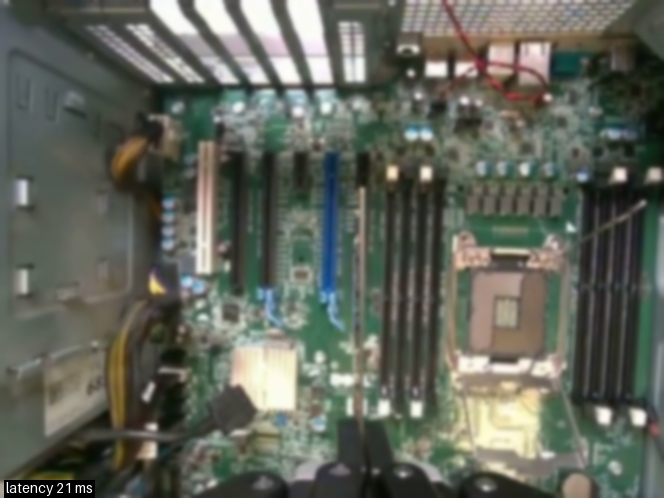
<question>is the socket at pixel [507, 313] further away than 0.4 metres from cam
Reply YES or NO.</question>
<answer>NO.</answer>
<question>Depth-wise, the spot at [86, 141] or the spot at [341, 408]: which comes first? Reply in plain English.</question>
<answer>Weighing the spot at [86, 141] against the spot at [341, 408] for camera distance, the nearer is the spot at [86, 141].</answer>
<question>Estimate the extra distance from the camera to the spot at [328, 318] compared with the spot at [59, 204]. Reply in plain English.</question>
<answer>Along the optical axis, the spot at [328, 318] is offset behind the spot at [59, 204] by 0.092 metres.</answer>
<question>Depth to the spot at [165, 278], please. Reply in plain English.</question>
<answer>The camera's distance to the spot at [165, 278] comes out to 0.296 metres.</answer>
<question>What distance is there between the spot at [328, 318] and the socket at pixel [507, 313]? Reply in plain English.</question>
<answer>The straight-line distance between the spot at [328, 318] and the socket at pixel [507, 313] is 0.117 metres.</answer>
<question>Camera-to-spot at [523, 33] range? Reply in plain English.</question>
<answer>The spot at [523, 33] appears at a camera distance of 0.265 metres.</answer>
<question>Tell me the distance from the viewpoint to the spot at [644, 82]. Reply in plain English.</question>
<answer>In this image, the depth of the spot at [644, 82] is roughly 0.298 metres.</answer>
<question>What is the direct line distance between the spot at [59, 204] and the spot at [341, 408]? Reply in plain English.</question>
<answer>A string stretched from the spot at [59, 204] to the spot at [341, 408] would measure 0.211 metres.</answer>
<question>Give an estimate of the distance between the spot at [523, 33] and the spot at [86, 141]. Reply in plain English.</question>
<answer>The 3D distance between the spot at [523, 33] and the spot at [86, 141] comes to 0.246 metres.</answer>
